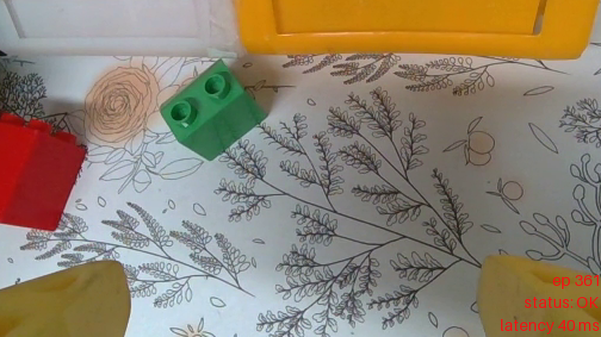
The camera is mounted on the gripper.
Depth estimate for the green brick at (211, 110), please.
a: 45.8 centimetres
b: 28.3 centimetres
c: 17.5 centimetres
c

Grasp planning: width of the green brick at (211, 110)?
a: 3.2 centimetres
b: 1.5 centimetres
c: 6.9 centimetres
a

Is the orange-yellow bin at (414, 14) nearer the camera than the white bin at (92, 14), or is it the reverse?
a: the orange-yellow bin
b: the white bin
a

